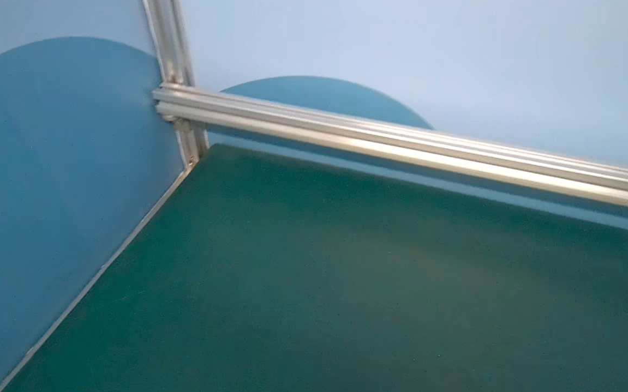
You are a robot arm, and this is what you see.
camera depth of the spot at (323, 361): 33.0 cm.
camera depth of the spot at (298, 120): 47.6 cm.
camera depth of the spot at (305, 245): 43.2 cm.
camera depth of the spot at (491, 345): 34.9 cm.
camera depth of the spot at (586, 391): 32.2 cm.
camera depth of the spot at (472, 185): 50.0 cm.
